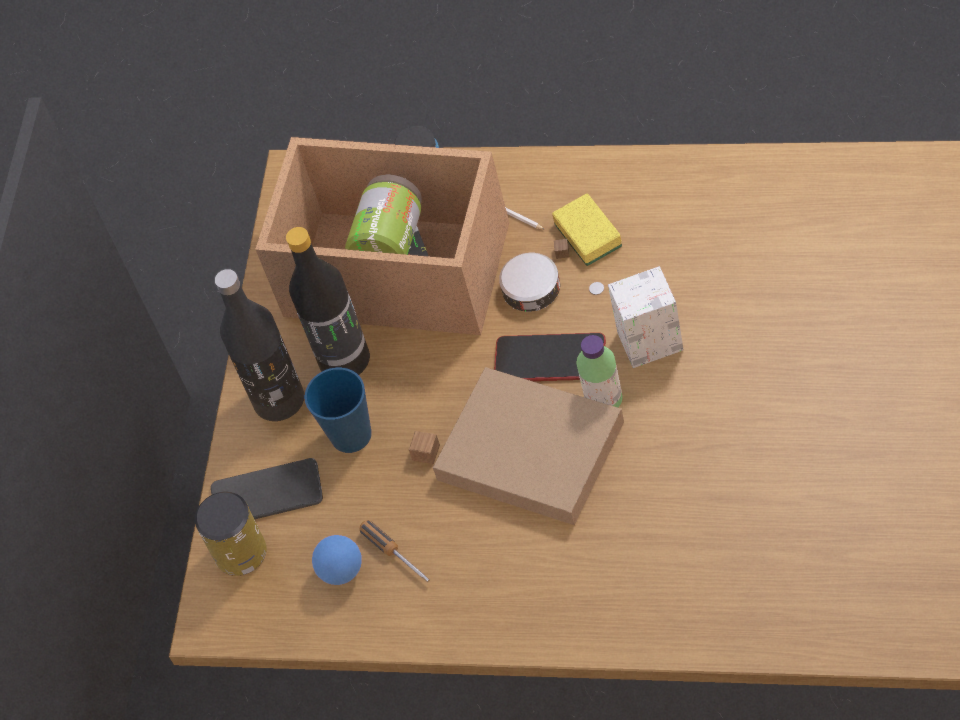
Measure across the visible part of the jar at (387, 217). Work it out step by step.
Real span ≈ 8.5 cm
Edges: (358, 208), (415, 226)
Apparent span = √((415 - 358)² + (226 - 208)²) = 60 px
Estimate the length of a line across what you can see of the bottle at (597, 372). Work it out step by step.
Real span ≈ 5.1 cm
Edges: (579, 376), (616, 368)
Apparent span = √((616 - 579)² + (376 - 368)²) = 38 px
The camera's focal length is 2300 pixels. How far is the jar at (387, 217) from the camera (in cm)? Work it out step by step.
Depth = focal length × real span / apparent span = 2300 × 8.5 / 60 = 325.8 cm
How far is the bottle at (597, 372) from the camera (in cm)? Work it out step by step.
Depth = focal length × real span / apparent span = 2300 × 5.1 / 38 = 308.7 cm
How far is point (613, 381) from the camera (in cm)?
313.9
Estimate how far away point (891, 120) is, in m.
4.321
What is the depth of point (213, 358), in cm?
427.3
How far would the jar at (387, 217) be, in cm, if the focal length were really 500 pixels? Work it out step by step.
Depth = focal length × real span / apparent span = 500 × 8.5 / 60 = 70.8 cm
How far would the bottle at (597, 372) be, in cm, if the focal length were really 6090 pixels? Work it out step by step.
Depth = focal length × real span / apparent span = 6090 × 5.1 / 38 = 817.3 cm
